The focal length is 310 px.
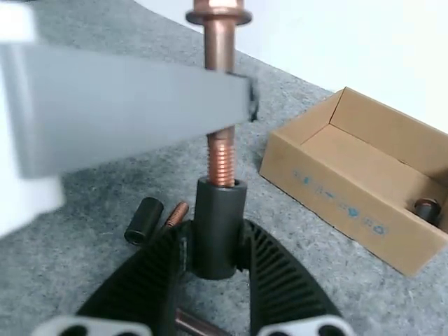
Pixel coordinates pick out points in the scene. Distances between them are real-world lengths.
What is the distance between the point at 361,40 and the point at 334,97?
121 mm

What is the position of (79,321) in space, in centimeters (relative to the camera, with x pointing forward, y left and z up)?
(7.0, 3.4, -3.4)

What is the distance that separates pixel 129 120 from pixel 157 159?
238 millimetres

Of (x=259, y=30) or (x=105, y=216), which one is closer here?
(x=105, y=216)

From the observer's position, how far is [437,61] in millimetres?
374

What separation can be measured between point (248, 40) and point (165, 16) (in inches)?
7.61

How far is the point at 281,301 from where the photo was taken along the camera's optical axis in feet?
0.276

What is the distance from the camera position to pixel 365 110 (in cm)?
35.5

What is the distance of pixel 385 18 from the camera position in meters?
0.386

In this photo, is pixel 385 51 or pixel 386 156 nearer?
pixel 386 156

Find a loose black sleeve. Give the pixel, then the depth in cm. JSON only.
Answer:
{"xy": [143, 219], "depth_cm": 22.9}

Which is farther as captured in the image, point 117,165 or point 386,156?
point 386,156

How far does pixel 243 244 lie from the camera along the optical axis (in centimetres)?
11.7

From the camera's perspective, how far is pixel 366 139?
1.211ft

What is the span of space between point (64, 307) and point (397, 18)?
44.0 centimetres

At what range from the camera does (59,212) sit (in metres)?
0.238

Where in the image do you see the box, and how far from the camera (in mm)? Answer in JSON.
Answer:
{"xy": [350, 184], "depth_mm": 240}

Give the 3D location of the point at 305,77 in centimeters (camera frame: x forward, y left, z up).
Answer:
(48.2, -11.2, 13.9)

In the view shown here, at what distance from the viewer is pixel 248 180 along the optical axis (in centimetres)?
29.4

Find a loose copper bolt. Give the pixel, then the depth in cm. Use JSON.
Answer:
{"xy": [176, 213], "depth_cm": 24.6}
